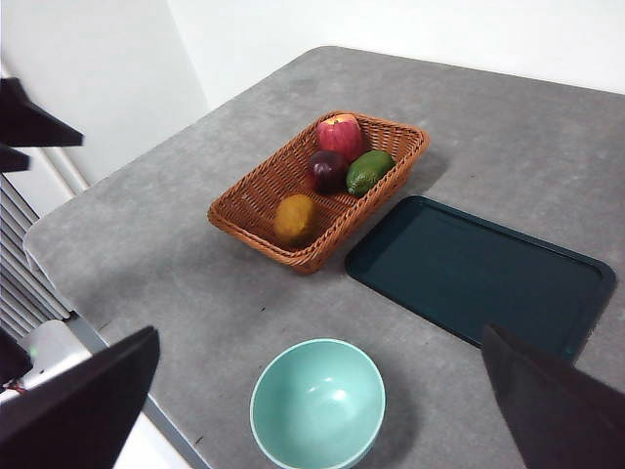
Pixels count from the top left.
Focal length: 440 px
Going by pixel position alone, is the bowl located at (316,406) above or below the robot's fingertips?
below
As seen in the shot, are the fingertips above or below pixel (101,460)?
above
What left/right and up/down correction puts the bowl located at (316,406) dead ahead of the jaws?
left: 4 millimetres / down: 240 millimetres
